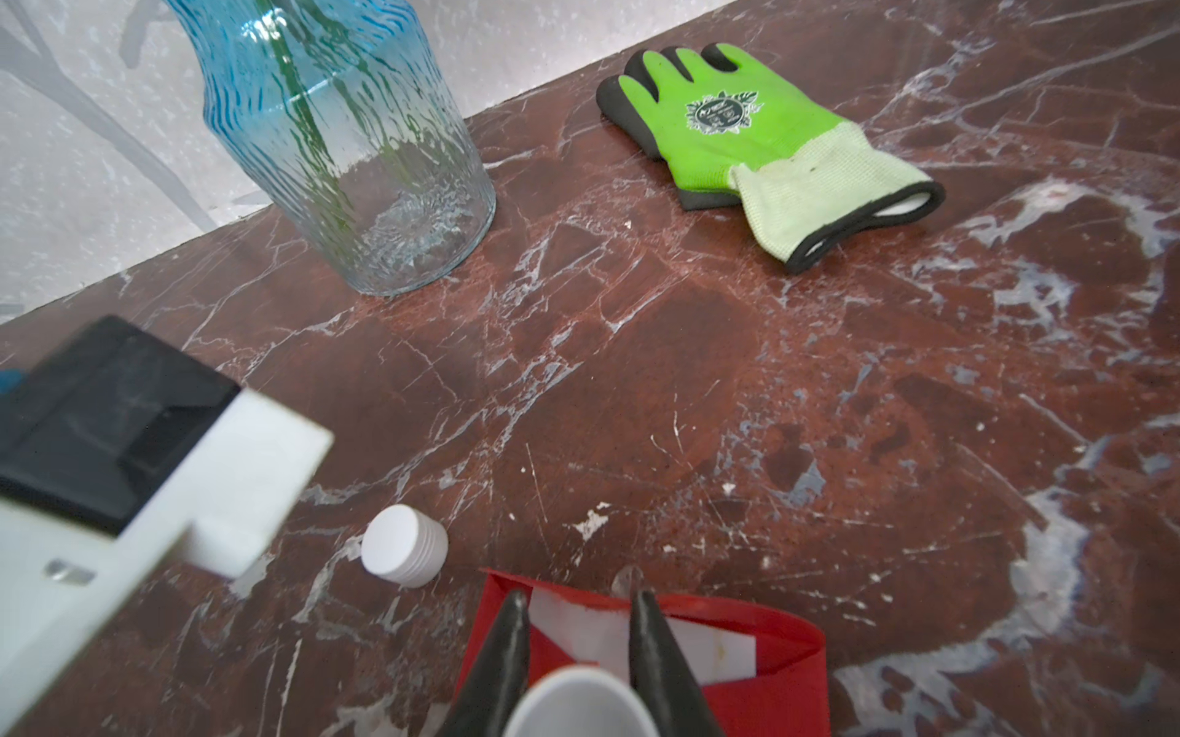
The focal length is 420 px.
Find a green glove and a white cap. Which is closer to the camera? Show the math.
Green glove: at (751, 147), depth ≈ 23.8 cm
White cap: at (403, 543), depth ≈ 15.0 cm
Depths: 15.0 < 23.8
Closer: white cap
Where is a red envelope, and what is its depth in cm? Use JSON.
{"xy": [776, 702], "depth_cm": 11.3}
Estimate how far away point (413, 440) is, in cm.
20.4
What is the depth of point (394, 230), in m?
0.243
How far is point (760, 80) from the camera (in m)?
0.265
